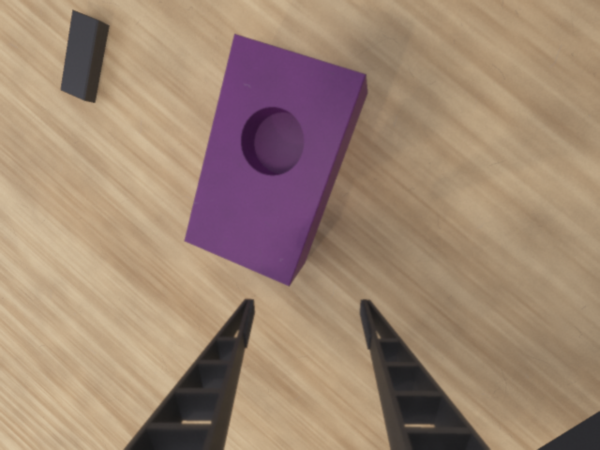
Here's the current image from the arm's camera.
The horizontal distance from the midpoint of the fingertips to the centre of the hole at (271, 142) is 8 centimetres.
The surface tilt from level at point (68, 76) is 0°.
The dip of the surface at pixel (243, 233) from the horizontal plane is 0°.
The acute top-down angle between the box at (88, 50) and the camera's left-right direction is 68°.
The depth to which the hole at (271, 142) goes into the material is 2 centimetres.
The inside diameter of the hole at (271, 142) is 3 centimetres.
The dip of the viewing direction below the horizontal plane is 72°.
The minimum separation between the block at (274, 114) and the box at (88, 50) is 11 centimetres.
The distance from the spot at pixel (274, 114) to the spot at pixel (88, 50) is 14 centimetres.
